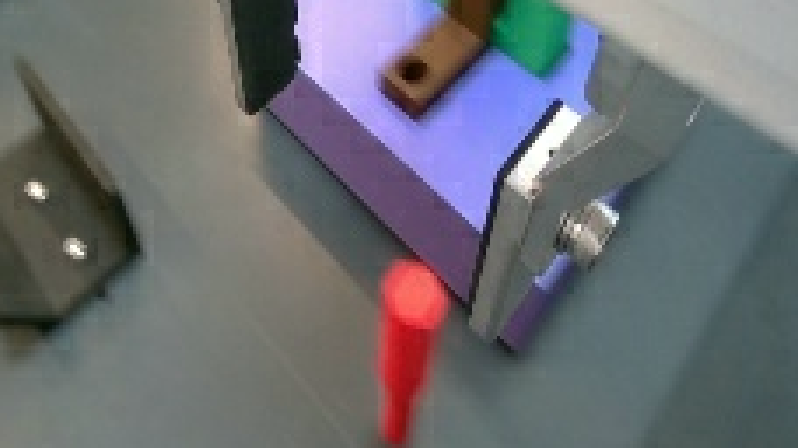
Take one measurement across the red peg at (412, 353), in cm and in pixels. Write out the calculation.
Actual size ~ 2.3 cm
Opposite edges: (379, 352), (431, 354)
Size in pixels = sqrt((431 - 379)**2 + (354 - 352)**2) = 52 px
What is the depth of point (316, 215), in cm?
35.6
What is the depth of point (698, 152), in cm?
37.7
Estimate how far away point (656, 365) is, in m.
0.309
